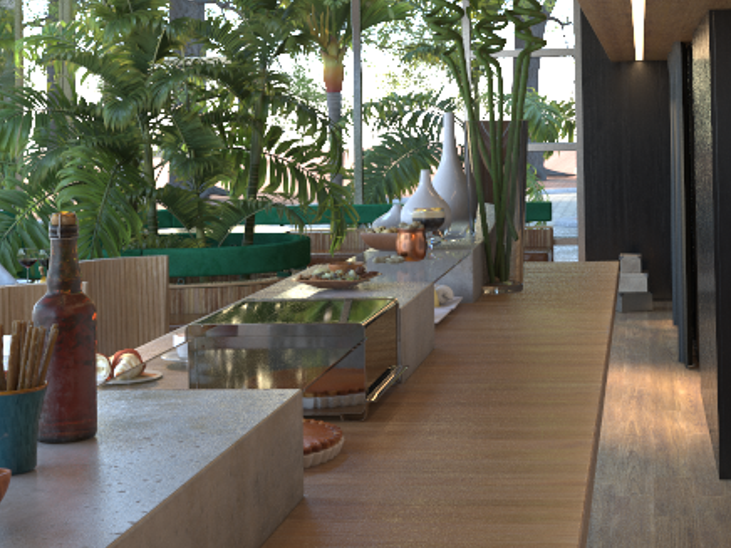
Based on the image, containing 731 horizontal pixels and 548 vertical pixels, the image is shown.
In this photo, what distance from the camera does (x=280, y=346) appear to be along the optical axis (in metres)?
2.59

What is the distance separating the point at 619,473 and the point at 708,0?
7.08 ft

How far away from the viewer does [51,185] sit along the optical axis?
9345 mm

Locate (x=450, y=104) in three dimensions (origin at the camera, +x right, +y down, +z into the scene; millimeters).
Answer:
(730, -1462, 12866)

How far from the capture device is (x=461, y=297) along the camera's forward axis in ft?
14.0

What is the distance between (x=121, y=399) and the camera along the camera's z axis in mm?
2146

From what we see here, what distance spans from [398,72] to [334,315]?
10297 mm

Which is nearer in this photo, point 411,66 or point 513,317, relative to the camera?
point 513,317

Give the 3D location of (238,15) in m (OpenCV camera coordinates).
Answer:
(-1.12, -2.27, 13.12)

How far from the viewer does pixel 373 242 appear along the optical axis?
4269mm

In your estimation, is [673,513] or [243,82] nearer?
[673,513]

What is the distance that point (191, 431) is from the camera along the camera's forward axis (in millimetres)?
1912

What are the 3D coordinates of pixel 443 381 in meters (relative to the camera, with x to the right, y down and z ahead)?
(0.16, 0.21, 3.06)

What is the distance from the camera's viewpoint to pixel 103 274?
5.26 meters

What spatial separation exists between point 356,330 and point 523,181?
1895mm

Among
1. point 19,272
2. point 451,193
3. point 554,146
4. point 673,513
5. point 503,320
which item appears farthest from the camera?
point 554,146

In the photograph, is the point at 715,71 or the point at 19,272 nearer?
the point at 715,71

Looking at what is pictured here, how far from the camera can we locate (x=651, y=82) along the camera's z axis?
40.4ft

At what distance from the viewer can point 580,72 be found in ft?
41.2

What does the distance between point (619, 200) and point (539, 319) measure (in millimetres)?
8731

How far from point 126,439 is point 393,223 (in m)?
2.70

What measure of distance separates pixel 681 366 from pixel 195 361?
7219 mm

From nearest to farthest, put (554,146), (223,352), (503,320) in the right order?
(223,352) < (503,320) < (554,146)
